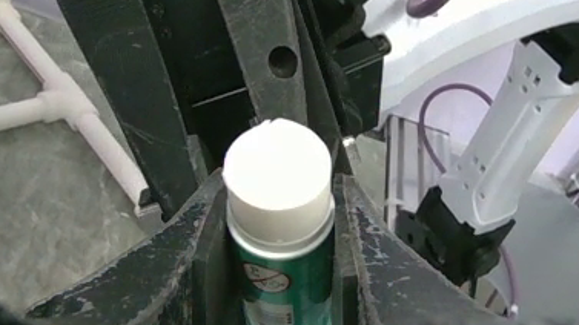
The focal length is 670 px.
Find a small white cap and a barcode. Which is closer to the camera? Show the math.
Small white cap: pixel (277, 160), depth ~ 10.8 cm
Barcode: pixel (267, 316), depth ~ 13.1 cm
Comparison: 10.8 < 13.1
Closer: small white cap
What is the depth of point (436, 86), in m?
0.927
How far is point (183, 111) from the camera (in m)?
0.191
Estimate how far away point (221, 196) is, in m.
0.124
